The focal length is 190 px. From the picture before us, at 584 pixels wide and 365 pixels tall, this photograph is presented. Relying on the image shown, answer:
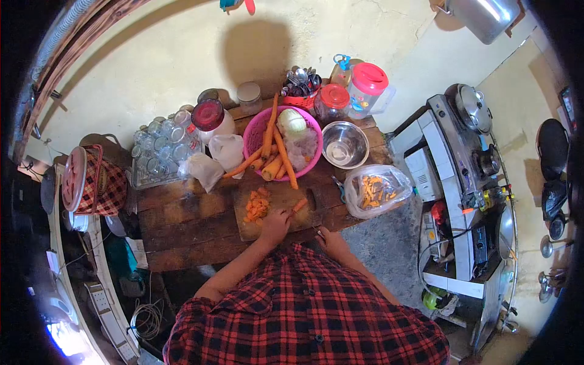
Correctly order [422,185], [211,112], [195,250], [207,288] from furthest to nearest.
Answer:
[422,185], [195,250], [211,112], [207,288]

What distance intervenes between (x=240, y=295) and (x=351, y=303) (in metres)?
0.164

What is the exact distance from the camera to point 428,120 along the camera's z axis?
1.102 meters

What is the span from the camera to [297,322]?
17.9 centimetres

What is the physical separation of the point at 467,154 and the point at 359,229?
1040 millimetres

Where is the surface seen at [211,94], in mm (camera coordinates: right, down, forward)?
(-299, -297, 570)

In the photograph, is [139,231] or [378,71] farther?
[139,231]

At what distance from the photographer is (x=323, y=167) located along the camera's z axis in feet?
2.218

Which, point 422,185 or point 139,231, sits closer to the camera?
point 139,231

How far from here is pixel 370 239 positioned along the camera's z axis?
4.674 feet

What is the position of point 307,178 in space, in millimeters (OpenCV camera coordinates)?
(42, 2, 651)

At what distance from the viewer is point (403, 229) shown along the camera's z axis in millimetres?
1461

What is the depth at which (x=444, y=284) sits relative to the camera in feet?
3.457

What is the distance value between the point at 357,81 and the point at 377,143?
0.284 m

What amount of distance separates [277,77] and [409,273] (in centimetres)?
187.9

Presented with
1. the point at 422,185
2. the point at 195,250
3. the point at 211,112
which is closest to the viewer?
the point at 211,112

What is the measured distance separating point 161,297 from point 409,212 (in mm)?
2405

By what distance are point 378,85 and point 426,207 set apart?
1.512 meters

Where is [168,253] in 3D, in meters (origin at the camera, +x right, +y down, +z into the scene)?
(-0.491, 0.294, 0.560)

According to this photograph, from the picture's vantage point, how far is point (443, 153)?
100.7 centimetres

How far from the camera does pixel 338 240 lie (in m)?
0.512

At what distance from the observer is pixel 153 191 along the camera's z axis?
61.4cm

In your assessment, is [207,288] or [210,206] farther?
[210,206]
